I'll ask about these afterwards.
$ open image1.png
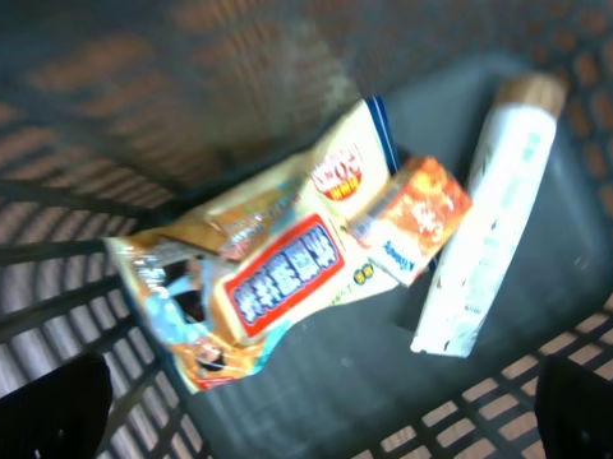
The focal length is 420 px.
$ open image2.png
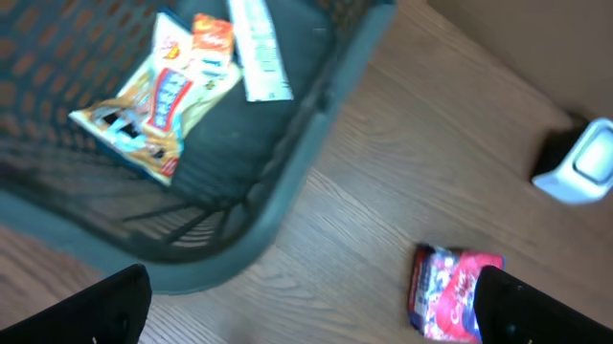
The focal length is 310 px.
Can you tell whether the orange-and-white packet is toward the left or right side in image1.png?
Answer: Right
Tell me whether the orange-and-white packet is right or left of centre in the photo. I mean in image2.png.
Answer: Left
